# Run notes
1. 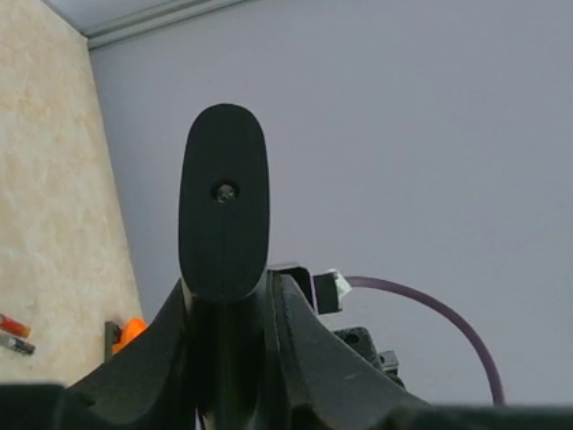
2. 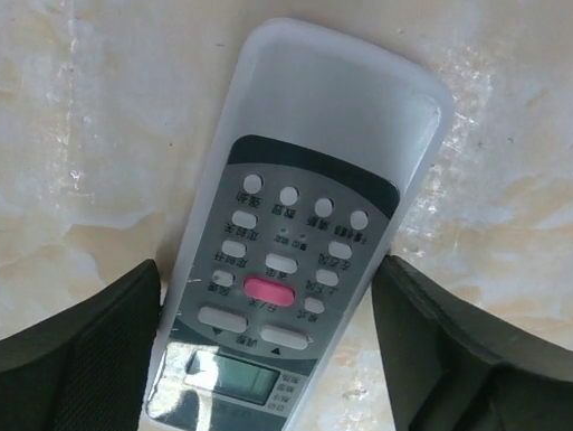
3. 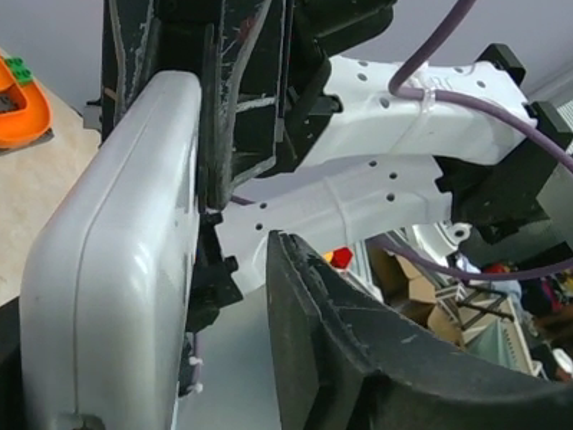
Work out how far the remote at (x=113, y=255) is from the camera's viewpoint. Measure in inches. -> 3.0 inches.
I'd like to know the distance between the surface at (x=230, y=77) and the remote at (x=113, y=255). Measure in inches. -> 4.9 inches.
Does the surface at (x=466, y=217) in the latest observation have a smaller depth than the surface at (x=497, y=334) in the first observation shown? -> Yes.
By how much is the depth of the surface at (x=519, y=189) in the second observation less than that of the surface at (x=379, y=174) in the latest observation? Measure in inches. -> 15.2 inches.
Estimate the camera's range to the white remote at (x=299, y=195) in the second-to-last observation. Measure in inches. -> 4.8 inches.
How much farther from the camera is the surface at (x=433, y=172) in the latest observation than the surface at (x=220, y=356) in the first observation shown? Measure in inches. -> 16.7 inches.
